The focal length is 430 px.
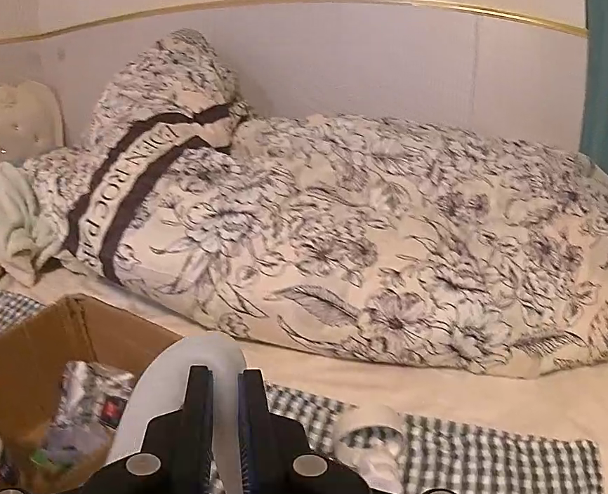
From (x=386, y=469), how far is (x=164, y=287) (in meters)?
0.424

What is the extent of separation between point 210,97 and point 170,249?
47.4 cm

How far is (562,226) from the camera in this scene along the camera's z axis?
0.635 meters

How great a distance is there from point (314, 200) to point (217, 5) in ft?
3.103

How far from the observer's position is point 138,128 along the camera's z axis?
742 millimetres

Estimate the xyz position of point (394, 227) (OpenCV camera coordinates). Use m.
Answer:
(0.144, -0.031, 0.678)

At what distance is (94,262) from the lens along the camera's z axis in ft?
2.233

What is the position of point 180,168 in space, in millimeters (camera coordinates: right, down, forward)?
(-208, -136, 710)

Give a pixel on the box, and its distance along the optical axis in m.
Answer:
[27, 358], 0.428 m

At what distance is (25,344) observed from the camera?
1.399ft

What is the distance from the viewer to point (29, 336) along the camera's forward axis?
0.431m

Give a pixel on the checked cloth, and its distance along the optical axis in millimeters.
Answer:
(505, 470), 421 millimeters

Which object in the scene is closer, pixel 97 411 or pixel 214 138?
pixel 97 411

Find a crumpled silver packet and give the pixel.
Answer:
(91, 394)

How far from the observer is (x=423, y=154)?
0.783m

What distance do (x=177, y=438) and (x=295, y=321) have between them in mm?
527

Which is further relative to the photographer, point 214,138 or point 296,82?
point 296,82

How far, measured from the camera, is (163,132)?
757 mm

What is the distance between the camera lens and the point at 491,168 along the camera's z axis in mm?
761

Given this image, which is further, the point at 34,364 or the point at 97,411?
the point at 34,364
